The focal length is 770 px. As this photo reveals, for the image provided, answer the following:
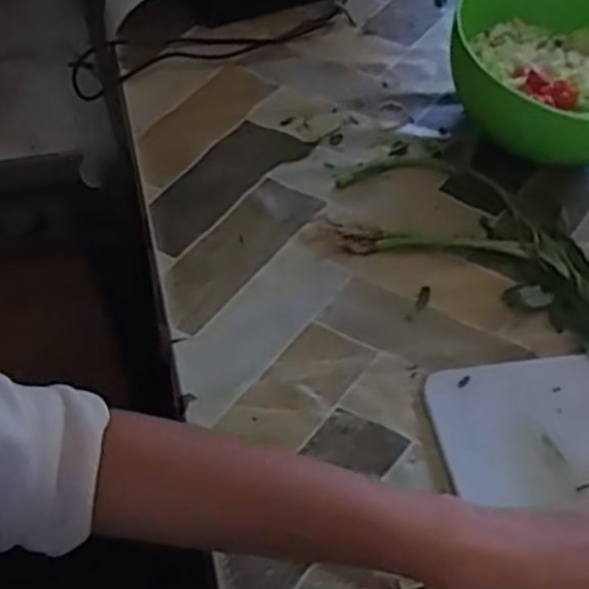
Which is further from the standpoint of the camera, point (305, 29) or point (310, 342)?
point (305, 29)

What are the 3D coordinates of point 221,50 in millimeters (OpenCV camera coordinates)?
(-68, -220, 713)

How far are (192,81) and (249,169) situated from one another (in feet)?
0.380

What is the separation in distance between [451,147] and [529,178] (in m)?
0.067

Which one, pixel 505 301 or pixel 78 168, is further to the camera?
pixel 78 168

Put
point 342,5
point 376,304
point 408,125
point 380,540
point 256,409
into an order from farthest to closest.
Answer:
point 342,5 → point 408,125 → point 376,304 → point 256,409 → point 380,540

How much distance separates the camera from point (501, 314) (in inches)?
22.76

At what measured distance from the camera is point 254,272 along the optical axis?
0.572 m

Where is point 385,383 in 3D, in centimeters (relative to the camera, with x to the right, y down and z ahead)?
(6.1, 6.1, 53.4)

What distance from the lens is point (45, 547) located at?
0.365 meters

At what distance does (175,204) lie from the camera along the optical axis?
23.86 inches

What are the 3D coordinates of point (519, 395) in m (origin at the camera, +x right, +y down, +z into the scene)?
(0.149, 0.069, 0.536)

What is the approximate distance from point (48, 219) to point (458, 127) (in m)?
0.481

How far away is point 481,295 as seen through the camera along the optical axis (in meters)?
0.585

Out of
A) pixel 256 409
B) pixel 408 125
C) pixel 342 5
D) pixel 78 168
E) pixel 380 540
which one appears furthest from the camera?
pixel 78 168

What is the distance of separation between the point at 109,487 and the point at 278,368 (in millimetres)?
186

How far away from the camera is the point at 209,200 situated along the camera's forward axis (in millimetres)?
609

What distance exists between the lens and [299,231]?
1.962 feet

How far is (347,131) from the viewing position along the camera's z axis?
0.671 metres

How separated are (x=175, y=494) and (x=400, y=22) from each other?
1.818 ft

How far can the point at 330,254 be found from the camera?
1.939 ft

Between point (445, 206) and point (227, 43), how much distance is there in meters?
0.255

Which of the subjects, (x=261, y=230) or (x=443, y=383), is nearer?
(x=443, y=383)
